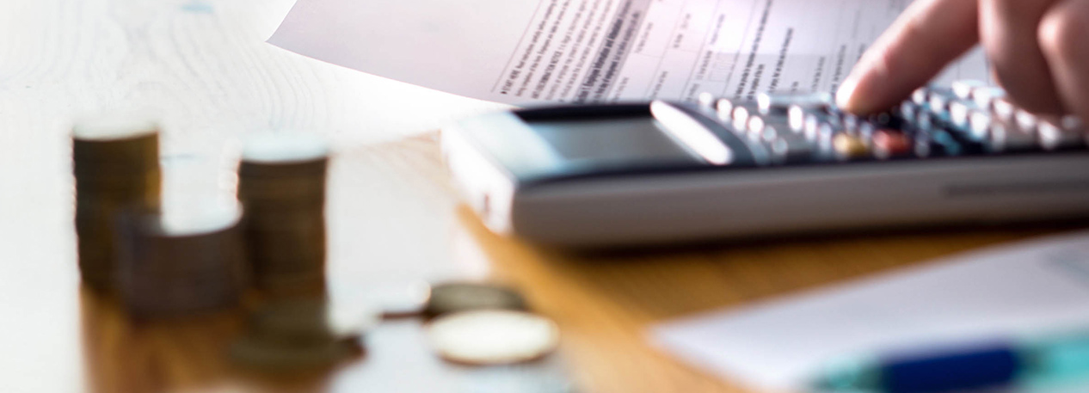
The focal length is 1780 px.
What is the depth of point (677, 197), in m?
0.366
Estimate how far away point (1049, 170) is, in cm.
38.5
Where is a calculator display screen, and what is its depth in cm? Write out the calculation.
Pixel: (611, 142)
Endpoints: (528, 124), (694, 159)
Apparent span = √((694 - 528)² + (159 - 124)²) = 170 px
Physical span ≈ 3.8 cm
Distance = focal length × physical span / apparent span = 1780 × 3.8 / 170 = 39.8 cm
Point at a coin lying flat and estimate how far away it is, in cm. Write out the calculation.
Pixel: (492, 336)
Endpoints: (428, 336), (559, 336)
Apparent span = 559 - 428 = 131 px
Physical span ≈ 2.4 cm
Distance = focal length × physical span / apparent span = 1780 × 2.4 / 131 = 32.6 cm
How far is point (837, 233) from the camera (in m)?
0.380
